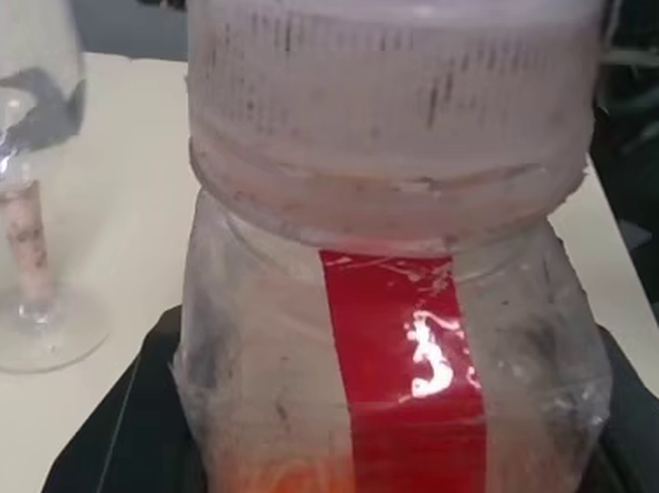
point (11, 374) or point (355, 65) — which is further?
point (11, 374)

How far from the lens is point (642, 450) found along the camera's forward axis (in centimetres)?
6.1

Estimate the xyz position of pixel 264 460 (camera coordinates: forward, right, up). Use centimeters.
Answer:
(6.1, -0.6, -1.9)

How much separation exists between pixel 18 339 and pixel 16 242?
0.165 ft

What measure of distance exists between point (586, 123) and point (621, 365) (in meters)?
0.025

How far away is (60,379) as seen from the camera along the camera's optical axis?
292mm

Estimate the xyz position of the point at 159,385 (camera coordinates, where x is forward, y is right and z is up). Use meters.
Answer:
(0.068, -0.017, -0.014)

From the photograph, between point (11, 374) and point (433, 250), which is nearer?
point (433, 250)

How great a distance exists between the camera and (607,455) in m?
0.061

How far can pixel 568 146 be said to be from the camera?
60 millimetres

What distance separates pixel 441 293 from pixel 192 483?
28 mm

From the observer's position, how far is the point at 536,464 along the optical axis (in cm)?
6.1

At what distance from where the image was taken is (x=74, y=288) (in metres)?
0.342

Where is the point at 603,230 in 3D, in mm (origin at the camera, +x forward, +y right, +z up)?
(431, 167, 9)

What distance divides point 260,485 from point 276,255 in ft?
0.068

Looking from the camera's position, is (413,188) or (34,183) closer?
(413,188)

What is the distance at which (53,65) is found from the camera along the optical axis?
246 mm

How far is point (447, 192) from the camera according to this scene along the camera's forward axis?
0.057 meters

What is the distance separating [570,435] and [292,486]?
0.97 inches

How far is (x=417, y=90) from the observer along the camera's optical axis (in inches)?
2.10

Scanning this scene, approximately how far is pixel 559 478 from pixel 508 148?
0.030 metres
